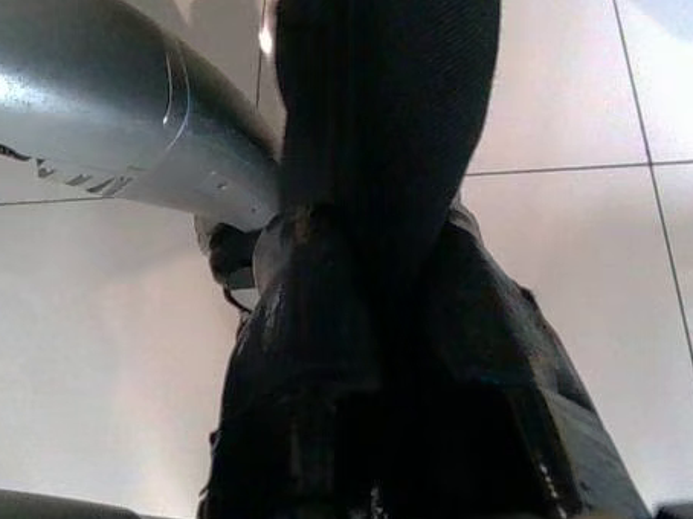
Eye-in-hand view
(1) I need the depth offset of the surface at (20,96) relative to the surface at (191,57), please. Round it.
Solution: About -0.07 m.
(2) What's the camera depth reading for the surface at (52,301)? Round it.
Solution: About 0.84 m.
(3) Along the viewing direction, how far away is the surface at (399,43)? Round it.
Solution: About 0.06 m.
